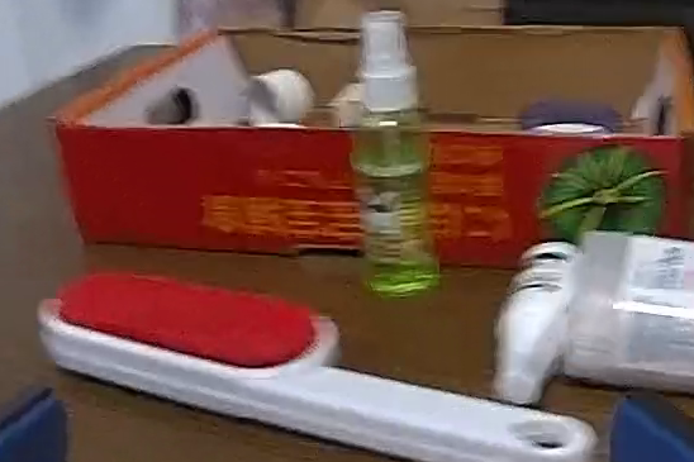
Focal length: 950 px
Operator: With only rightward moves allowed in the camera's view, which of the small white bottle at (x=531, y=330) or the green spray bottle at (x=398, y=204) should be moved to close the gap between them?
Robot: The green spray bottle.
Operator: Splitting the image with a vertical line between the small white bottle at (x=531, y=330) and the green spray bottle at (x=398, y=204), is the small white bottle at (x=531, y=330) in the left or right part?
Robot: Right.
